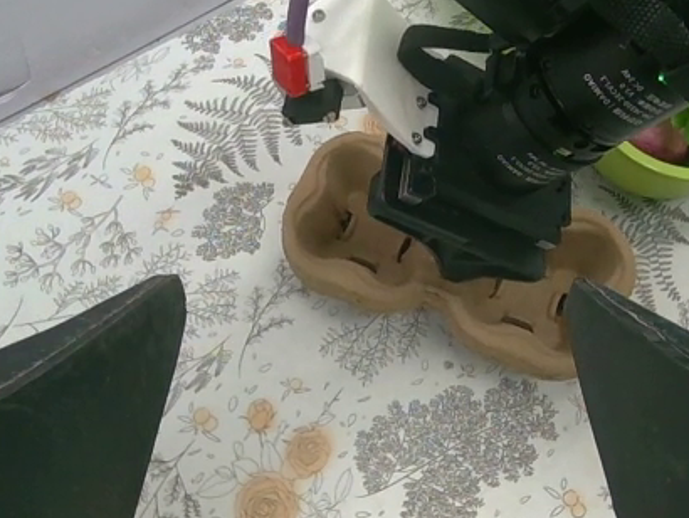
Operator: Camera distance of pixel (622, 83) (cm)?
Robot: 21.8cm
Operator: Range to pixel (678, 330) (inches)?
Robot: 4.2in
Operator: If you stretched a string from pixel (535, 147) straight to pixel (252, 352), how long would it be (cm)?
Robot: 26.3cm
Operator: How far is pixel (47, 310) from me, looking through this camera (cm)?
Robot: 48.0cm
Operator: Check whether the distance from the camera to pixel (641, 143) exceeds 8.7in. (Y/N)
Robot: Y
